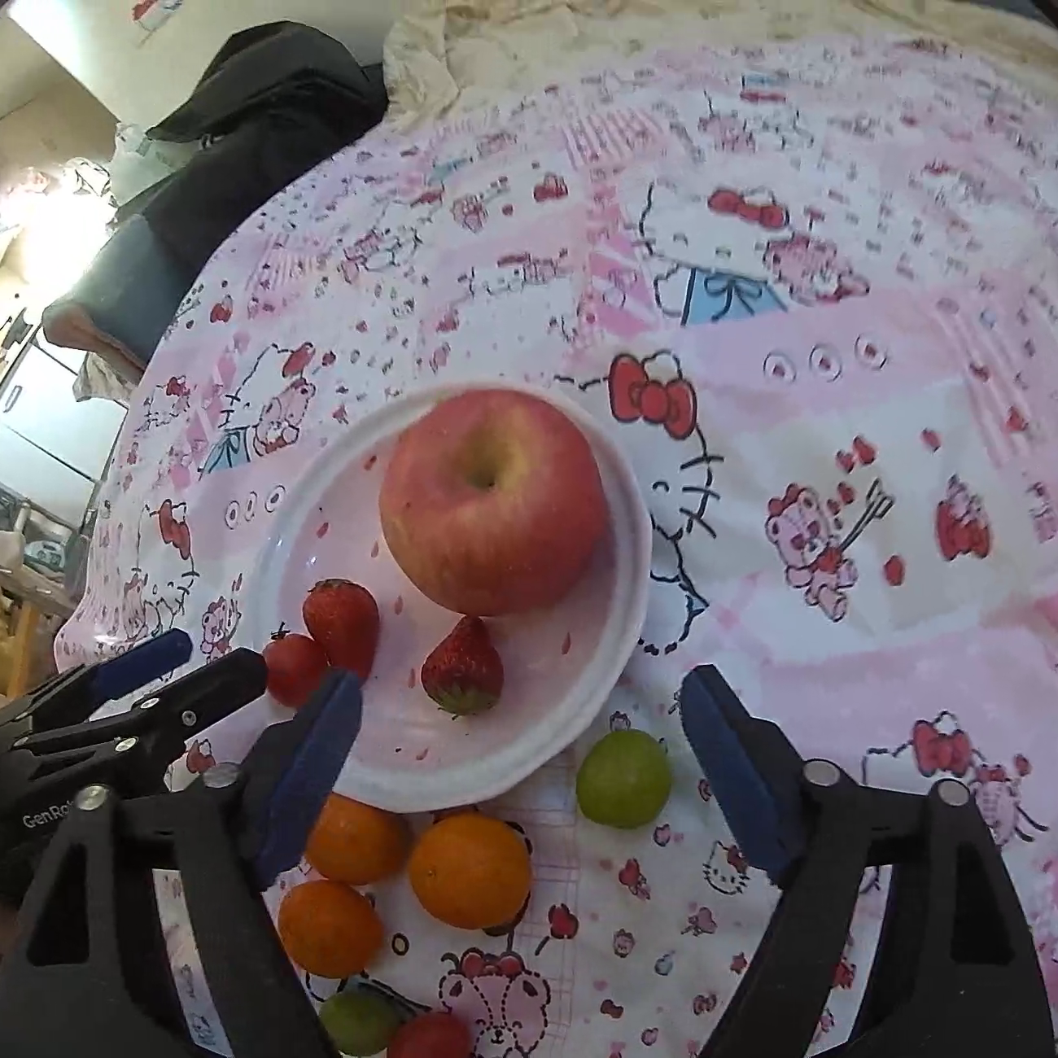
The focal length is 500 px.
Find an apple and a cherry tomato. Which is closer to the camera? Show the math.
Apple: at (491, 501), depth ≈ 15.7 cm
Cherry tomato: at (293, 666), depth ≈ 19.6 cm
Compare the depths: 15.7 < 19.6
Closer to the camera: apple
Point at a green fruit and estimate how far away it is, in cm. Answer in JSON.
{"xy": [622, 776], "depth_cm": 14.1}
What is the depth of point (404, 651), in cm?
22.2
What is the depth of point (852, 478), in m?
0.156
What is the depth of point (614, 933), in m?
0.132
